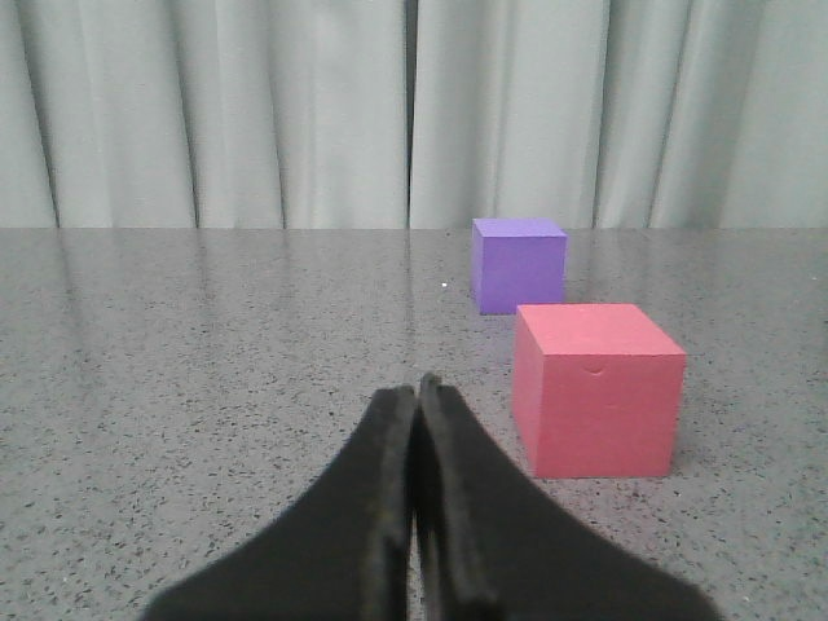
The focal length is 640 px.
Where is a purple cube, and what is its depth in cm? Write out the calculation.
Pixel: (518, 261)
Edges: (471, 266), (564, 266)
Apparent span = 564 - 471 = 93 px
True span: about 6.9 cm
Depth = focal length * true span / apparent span = 640 * 6.9 / 93 = 47.5 cm
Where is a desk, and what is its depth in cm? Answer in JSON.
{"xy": [196, 387], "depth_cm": 36.5}
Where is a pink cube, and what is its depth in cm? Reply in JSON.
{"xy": [597, 387], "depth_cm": 27.4}
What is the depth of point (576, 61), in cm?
65.8
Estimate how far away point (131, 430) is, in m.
0.322
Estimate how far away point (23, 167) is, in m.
0.666
